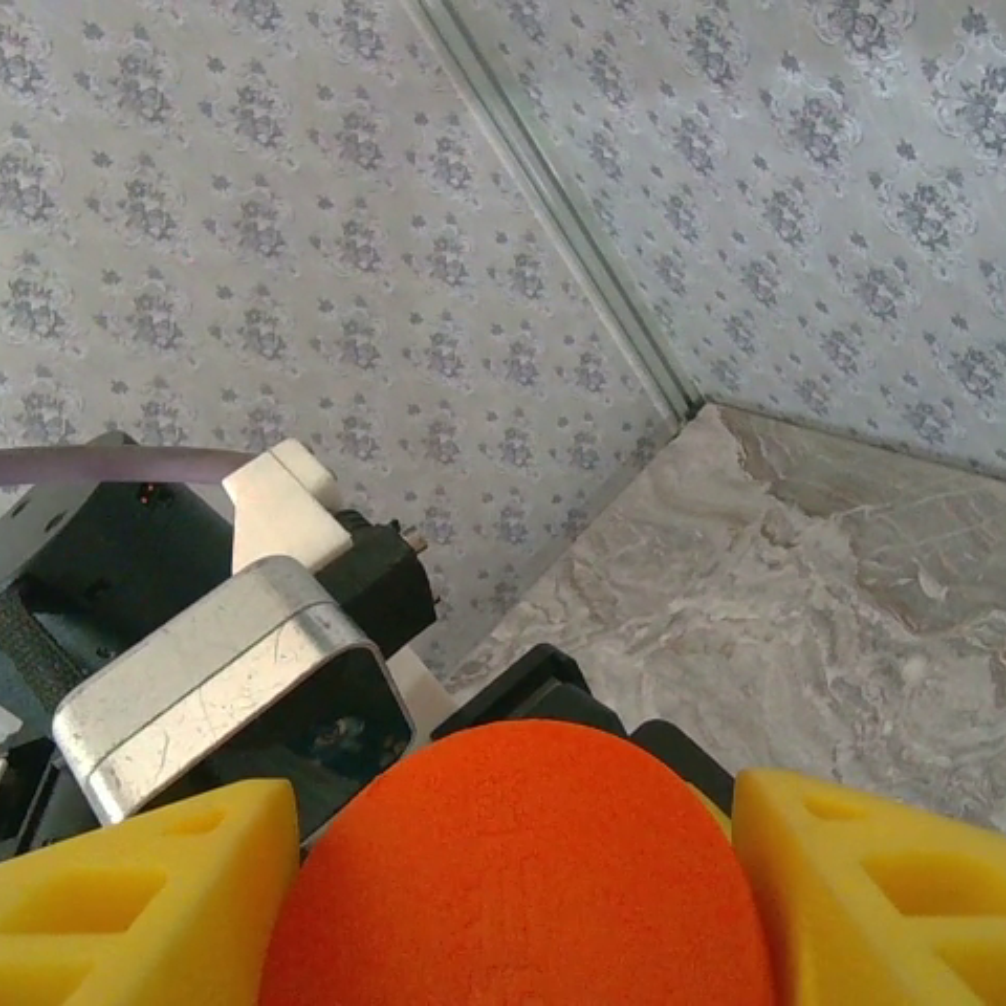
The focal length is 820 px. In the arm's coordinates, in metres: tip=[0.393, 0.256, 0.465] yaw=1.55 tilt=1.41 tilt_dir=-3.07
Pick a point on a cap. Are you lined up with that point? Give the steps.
Cap: at (522, 826)
Going straight down, the gripper lands at: (513, 813)
Offset right in the image ≈ 0.006 m
Offset up in the image ≈ -0.008 m
Image right, in the arm's axes = (cos(yaw), sin(yaw)) = (cos(1.55), sin(1.55)) = (0.021, 1.000)
Image up, in the arm's axes = (-sin(yaw), cos(yaw)) = (-1.000, 0.021)
Move = offset right · image right + offset up · image up = 0.006 · (0.021, 1.000) + (-0.008) · (-1.000, 0.021) = (0.008, 0.006) m
Target = tip + move = (0.393, 0.256) + (0.008, 0.006) = (0.401, 0.262) m
Distance to move = √(0.008² + 0.006²) = 0.010 m
Lined up (within 0.02 m)? 0.010 < 0.02, so yes
